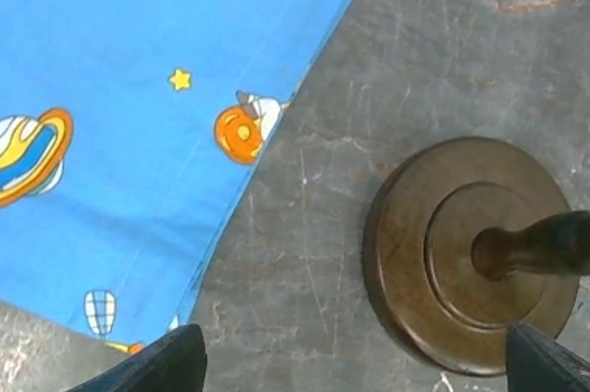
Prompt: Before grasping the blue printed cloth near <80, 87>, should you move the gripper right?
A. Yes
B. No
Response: B

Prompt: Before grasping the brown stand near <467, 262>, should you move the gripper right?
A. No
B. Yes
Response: B

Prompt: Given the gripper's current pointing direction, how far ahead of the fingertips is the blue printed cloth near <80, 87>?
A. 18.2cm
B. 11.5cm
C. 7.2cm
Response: A

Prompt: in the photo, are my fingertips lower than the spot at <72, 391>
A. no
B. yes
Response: A

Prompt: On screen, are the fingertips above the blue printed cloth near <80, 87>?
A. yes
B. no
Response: B

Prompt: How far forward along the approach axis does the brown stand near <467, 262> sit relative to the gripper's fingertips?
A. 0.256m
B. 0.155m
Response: B

